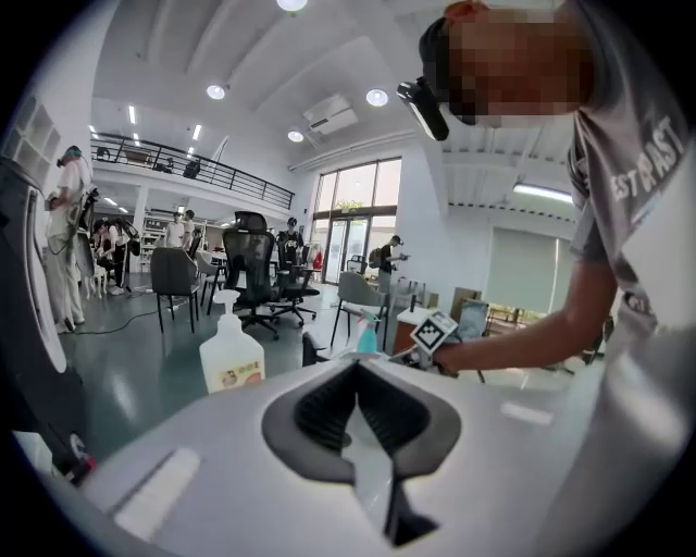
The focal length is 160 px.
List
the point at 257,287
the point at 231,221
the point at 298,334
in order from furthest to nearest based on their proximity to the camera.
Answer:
1. the point at 231,221
2. the point at 298,334
3. the point at 257,287

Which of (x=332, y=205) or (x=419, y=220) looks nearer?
(x=419, y=220)

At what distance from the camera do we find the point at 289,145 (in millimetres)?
5334

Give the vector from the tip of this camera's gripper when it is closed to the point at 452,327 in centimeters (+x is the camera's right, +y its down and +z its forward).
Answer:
(21.6, 5.9, 21.3)

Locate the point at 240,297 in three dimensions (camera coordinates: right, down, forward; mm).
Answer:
(-1010, 182, 1320)

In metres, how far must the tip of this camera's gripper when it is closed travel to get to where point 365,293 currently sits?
1.282

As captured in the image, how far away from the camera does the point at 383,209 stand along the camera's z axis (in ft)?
15.209

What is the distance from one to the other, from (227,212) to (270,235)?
17.916ft

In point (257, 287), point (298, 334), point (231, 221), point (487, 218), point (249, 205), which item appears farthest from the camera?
point (231, 221)

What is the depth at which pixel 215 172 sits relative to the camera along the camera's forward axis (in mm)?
3840

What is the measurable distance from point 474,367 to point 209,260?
420.6 cm

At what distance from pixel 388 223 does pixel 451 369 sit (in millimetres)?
4775

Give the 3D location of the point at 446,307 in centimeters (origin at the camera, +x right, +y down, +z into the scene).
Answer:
(229.6, 72.9, 365.3)

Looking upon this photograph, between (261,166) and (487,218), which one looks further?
(261,166)

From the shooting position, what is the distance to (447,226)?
3.606m

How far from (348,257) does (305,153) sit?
15.152 ft

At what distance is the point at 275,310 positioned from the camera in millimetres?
2295

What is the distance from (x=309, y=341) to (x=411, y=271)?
4020mm

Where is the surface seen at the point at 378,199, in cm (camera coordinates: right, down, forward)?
(82.6, -240.6, 474.6)

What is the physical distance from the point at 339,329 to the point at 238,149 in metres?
6.506

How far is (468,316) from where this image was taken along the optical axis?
2.936 meters

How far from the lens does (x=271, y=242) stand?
4.342 feet

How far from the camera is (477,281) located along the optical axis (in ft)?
10.775

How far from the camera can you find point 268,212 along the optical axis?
17.704 ft

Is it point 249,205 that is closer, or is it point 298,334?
point 298,334

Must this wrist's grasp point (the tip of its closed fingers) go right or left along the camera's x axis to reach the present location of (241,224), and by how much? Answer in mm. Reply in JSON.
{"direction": "left", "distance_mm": 963}

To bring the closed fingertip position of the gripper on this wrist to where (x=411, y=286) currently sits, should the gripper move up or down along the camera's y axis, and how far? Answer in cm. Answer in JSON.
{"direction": "down", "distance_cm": 13.1}
